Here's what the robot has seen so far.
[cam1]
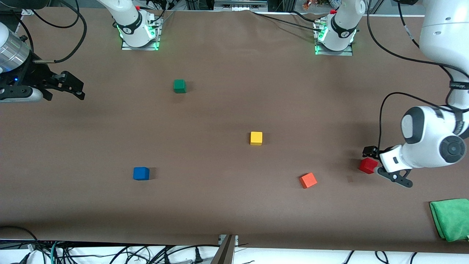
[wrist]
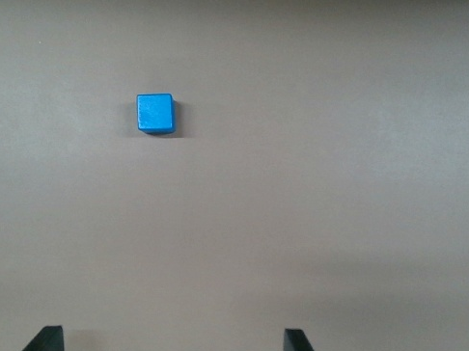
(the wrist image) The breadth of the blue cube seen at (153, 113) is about 5.2 centimetres.
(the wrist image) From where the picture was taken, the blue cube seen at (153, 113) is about 51.7 centimetres away.
